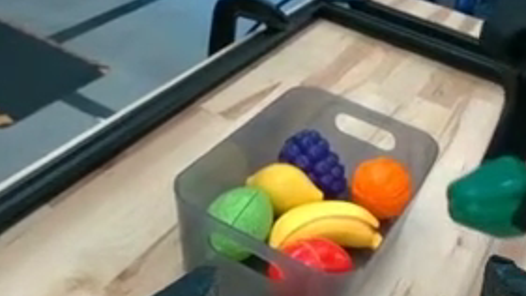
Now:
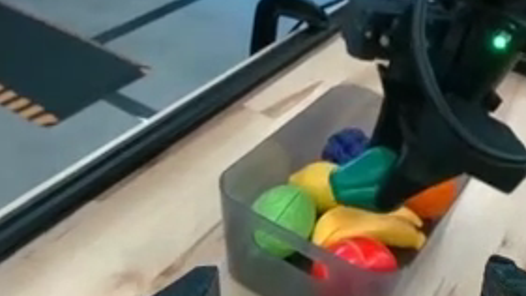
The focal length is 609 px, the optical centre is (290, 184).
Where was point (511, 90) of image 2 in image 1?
[466, 91]
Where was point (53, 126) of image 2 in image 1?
[8, 127]
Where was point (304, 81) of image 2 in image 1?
[262, 82]
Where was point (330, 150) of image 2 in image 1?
[287, 152]
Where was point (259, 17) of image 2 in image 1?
[217, 18]
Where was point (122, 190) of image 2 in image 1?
[76, 193]
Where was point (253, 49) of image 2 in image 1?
[211, 50]
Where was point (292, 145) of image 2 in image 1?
[250, 147]
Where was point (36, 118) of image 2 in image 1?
out of view
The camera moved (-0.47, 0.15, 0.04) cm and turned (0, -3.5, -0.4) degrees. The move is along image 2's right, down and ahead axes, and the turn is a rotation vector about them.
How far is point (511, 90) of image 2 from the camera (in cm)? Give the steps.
Match in image 1: (466, 91)
Lens distortion: small
Corrected for the turn = (466, 91) rotated by (0, 3.5, 0.4) degrees = (508, 91)
Disparity in x = 508 − 511 = -3 px, too small to triangulate
Depth by eye ≈ 73.3 cm
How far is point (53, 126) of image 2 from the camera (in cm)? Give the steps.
Match in image 1: (8, 127)
Lens distortion: small
Corrected for the turn = (8, 127) rotated by (0, 3.5, 0.4) degrees = (52, 127)
Disparity in x = 52 − 53 = -1 px, too small to triangulate
Depth by eye ≈ 198.0 cm
